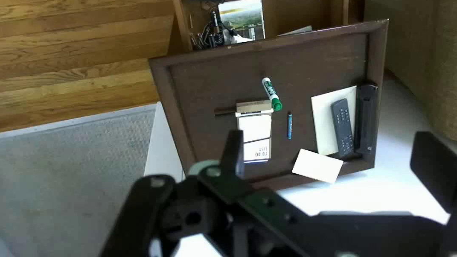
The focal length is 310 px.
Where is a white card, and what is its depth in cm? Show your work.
Position in the image: (317, 166)
Opposite edges: (295, 160), (339, 173)
Size in pixels = √((339 − 295)² + (173 − 160)²) = 46 px
Physical size ≈ 13.2 cm
Distance = focal length × physical size ÷ size in pixels = 310 × 13.2 ÷ 46 = 89.0 cm
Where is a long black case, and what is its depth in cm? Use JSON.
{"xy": [367, 120], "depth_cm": 77.2}
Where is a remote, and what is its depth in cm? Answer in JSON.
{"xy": [342, 127], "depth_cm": 77.7}
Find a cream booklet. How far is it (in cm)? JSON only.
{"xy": [323, 125], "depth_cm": 79.6}
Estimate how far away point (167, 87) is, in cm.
64.7
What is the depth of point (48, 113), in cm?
136.1
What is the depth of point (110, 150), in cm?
147.3
